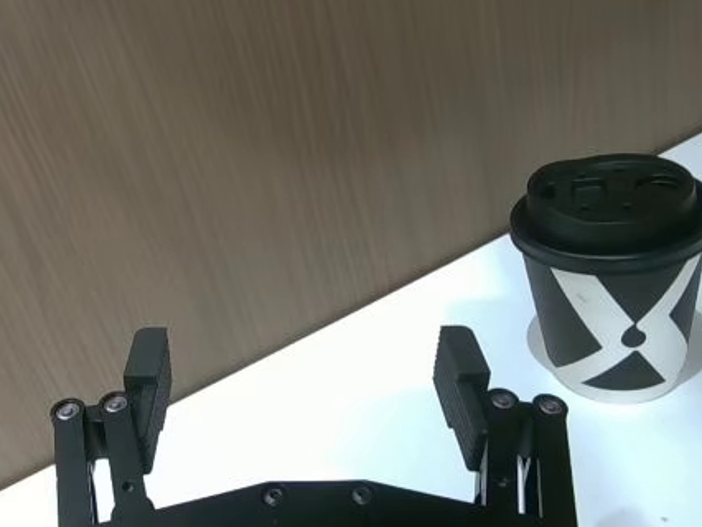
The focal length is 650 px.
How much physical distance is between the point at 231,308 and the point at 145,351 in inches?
9.79

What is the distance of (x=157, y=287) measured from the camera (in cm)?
38.8

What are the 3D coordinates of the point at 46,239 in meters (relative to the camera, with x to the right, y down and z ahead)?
(-0.168, -0.013, 0.344)

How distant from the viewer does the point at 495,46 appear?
45.6 cm

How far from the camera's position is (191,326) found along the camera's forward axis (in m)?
0.409

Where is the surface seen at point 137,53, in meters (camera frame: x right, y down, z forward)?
(-0.115, -0.113, 0.333)

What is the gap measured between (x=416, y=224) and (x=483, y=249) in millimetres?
65

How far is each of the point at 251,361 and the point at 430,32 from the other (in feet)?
0.820

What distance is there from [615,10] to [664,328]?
11.56 inches

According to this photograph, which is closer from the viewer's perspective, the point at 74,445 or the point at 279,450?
the point at 74,445

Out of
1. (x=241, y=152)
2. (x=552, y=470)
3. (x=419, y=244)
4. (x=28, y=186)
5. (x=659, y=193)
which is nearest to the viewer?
(x=552, y=470)

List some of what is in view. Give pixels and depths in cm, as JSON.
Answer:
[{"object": "small black paper cup", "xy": [620, 280], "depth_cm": 29.7}]

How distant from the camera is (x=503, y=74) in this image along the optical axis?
0.467 meters

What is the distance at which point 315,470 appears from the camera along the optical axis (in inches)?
13.86

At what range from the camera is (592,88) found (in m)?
0.517

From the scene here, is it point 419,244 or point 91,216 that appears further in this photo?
point 419,244

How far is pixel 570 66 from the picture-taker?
1.634 ft

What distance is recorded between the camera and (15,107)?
31.2 centimetres
